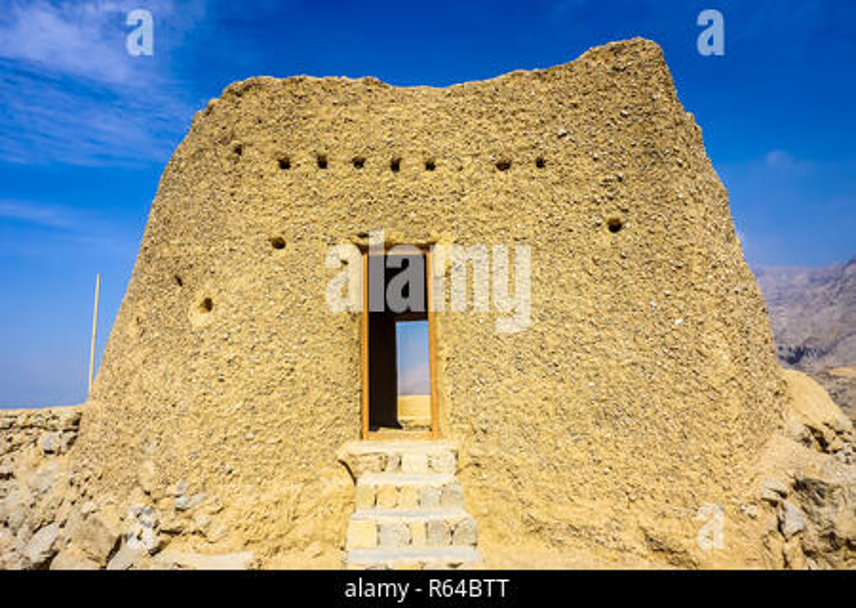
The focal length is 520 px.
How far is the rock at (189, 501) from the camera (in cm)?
539.5
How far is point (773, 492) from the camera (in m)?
4.92
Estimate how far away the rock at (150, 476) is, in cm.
566.0
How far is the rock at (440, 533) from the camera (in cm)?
479.3
